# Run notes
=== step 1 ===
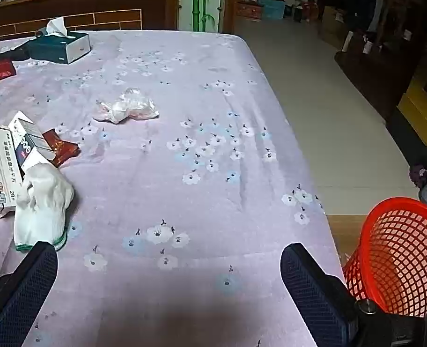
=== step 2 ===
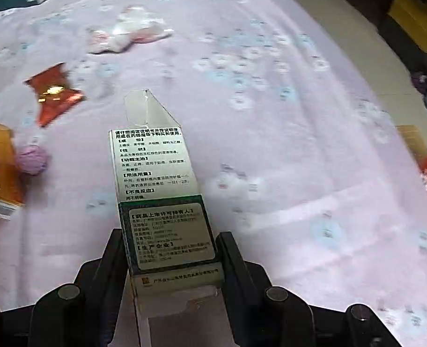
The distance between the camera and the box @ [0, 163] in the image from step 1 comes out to 27.1cm.
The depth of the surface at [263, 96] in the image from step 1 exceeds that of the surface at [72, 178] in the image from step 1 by 18.9cm.
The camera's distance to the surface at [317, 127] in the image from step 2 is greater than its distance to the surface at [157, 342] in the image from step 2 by 9.4cm.
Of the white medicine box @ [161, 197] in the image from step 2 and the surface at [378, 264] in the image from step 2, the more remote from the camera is the surface at [378, 264] in the image from step 2.
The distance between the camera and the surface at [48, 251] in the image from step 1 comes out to 9.1cm.
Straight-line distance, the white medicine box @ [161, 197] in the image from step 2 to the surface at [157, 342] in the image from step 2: 11.1cm.
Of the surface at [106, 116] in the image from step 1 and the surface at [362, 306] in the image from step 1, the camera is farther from the surface at [106, 116] in the image from step 1.
